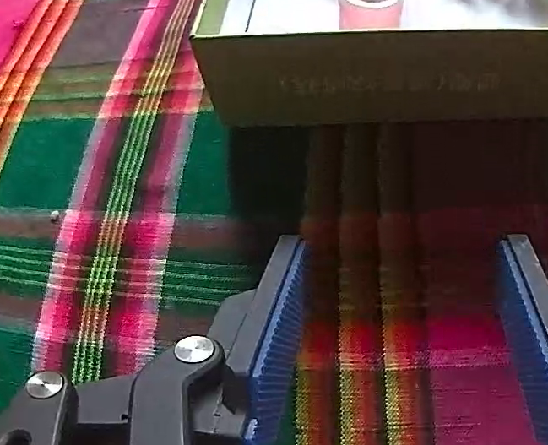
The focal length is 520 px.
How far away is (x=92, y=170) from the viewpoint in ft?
0.53

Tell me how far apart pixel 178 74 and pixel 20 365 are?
109 mm

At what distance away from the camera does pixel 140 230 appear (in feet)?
0.49

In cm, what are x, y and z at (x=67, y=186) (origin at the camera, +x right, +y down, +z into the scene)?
(-6.8, -0.9, 16.2)

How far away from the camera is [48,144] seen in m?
0.17

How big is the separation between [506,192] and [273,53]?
0.07 metres

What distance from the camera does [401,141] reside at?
144mm

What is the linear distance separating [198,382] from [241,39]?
81mm

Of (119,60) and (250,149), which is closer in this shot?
(250,149)

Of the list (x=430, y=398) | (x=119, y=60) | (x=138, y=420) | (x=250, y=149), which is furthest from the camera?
(x=119, y=60)

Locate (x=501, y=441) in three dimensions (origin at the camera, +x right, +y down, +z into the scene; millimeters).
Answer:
(47, 52, 102)

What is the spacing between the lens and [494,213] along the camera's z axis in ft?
0.42

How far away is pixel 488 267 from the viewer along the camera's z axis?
0.399 feet

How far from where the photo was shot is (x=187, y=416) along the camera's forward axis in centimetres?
7.4

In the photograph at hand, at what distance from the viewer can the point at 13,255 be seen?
0.15 meters

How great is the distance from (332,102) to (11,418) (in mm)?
110

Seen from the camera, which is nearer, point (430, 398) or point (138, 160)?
point (430, 398)

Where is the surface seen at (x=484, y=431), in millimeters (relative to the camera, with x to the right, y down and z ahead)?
(44, 49, 104)

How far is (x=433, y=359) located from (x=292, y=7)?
13.0 centimetres

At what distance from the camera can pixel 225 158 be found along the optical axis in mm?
154

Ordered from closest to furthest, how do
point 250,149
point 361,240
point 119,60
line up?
point 361,240
point 250,149
point 119,60

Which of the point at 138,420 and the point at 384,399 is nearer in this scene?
the point at 138,420

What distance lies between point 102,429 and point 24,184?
11.4cm
